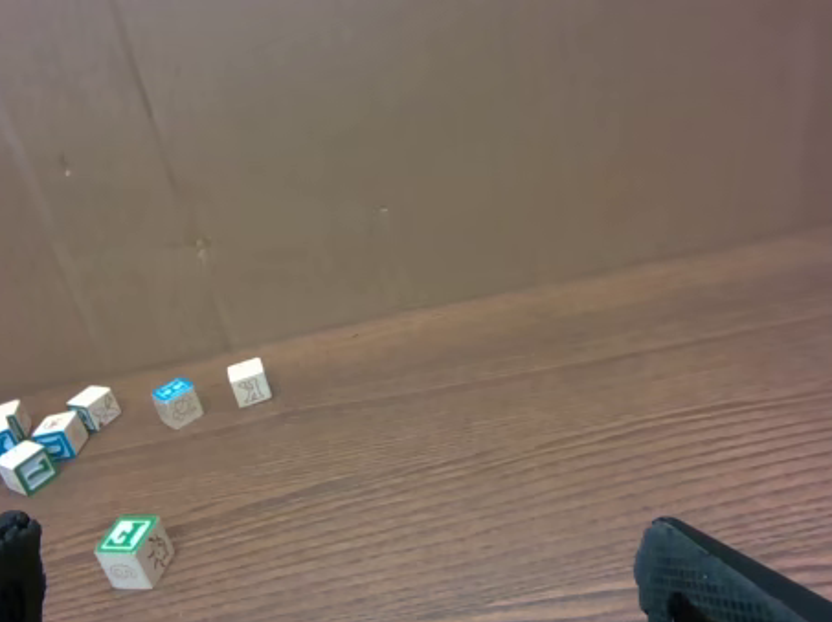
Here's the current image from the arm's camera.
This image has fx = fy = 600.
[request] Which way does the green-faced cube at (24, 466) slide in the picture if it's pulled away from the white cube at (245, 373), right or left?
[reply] left
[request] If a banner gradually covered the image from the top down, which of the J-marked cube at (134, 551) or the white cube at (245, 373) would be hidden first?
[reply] the white cube
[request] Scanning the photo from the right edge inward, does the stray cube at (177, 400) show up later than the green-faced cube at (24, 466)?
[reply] no
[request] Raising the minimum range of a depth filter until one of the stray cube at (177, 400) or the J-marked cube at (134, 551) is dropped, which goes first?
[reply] the J-marked cube
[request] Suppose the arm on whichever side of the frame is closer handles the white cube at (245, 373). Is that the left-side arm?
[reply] yes
